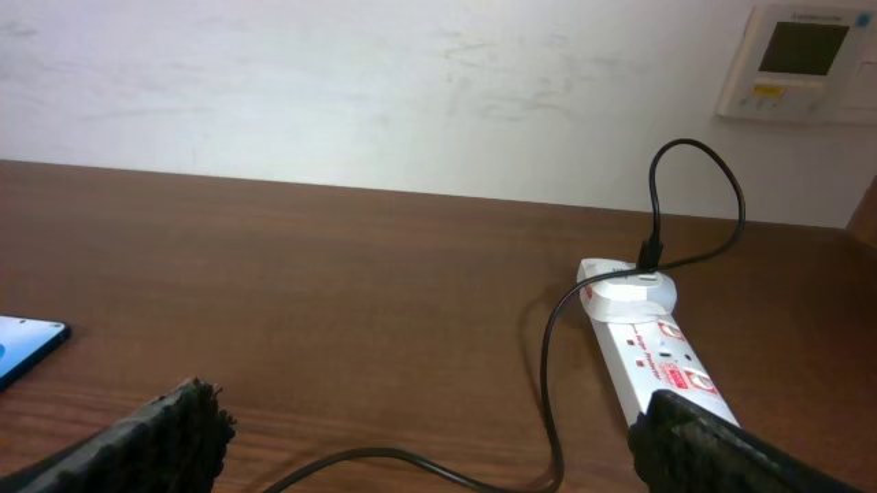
Which of the two gets the smaller horizontal pixel coordinate, the phone or the white adapter?
(A) the white adapter
(B) the phone
Answer: B
To line the white adapter up vertically with the phone in the picture, must the white adapter slide to the left?
(A) yes
(B) no
Answer: A
